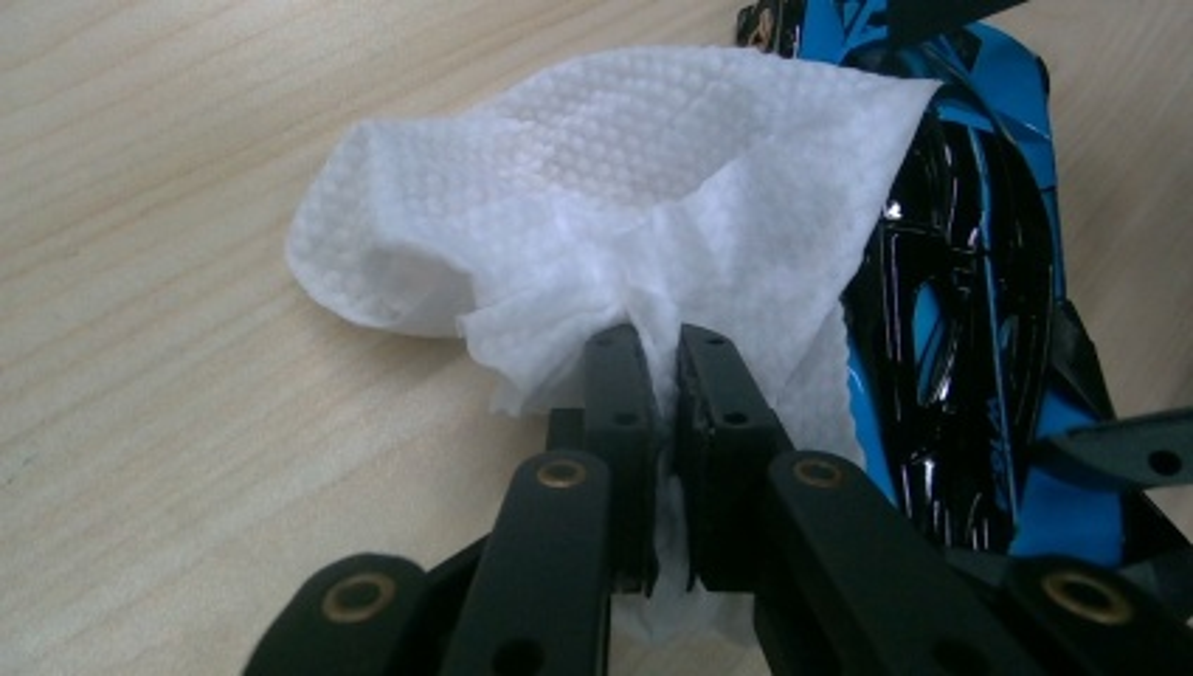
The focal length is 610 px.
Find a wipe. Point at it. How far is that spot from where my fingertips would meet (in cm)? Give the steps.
Where the fingertips would meet: at (649, 379), depth ≈ 11.4 cm
Wipe: at (651, 192), depth ≈ 10.1 cm
Forward = object depth - fingertip depth = 10.1 - 11.4 = -1.3 cm
Right of the fingertips ≈ -0.1 cm
Down from the fingertips ≈ -3.2 cm
Distance = √(forward² + right² + down²) = √((-1.3)² + (-0.1)² + (-3.2)²) = 3.5 cm
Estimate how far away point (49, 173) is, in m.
0.11
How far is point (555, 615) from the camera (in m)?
0.05
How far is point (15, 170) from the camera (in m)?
0.11
